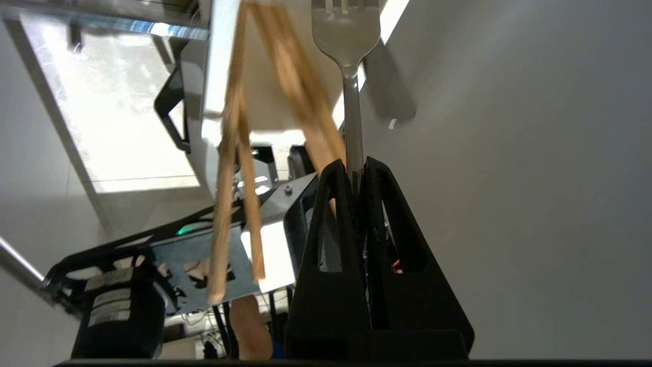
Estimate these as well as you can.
Operator: I'd like the distance from the camera to point x=109, y=345. Answer in m.
Robot: 0.33m
Operator: Which is at a greater distance from the camera, point x=125, y=345 or point x=193, y=78?
Robot: point x=193, y=78
Operator: Estimate how far point x=193, y=78 lies from point x=125, y=345 in the physical scene. Answer in m.
Robot: 0.45m
